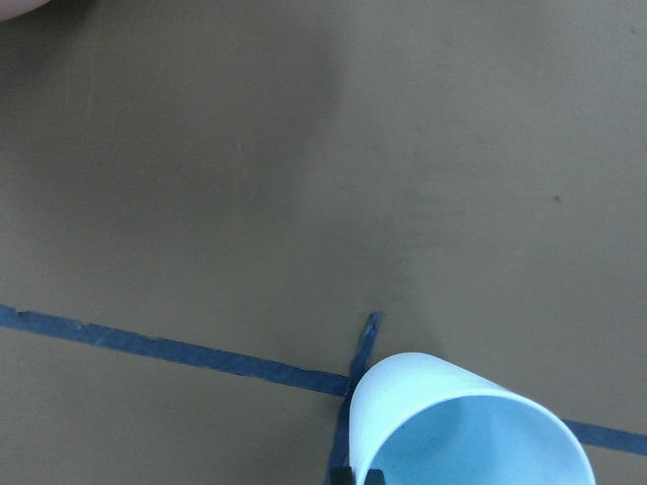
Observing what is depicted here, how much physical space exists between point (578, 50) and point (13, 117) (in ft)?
0.897

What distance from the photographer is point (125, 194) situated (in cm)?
22.3

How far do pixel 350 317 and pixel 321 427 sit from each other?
5.4cm

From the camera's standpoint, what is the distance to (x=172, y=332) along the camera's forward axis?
0.222 metres

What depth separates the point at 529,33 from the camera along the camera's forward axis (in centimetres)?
22.7

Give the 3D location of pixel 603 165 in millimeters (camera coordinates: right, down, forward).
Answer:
(135, -39, 227)

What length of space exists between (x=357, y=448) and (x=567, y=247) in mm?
139

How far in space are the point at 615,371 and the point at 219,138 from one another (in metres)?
0.220

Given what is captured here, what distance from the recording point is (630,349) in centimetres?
22.6

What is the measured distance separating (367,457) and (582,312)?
0.135 metres

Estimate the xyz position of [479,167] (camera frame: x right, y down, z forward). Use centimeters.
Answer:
(7.5, -3.8, 22.6)

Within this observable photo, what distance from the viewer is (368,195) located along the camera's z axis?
0.737 feet

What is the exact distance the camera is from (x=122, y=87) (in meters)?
0.223

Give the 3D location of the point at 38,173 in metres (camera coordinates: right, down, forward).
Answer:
(-0.135, -0.034, 0.222)

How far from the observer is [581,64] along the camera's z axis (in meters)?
0.227

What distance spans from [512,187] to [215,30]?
0.160 m

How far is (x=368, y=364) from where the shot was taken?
22.3cm

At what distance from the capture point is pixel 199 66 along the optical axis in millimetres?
224
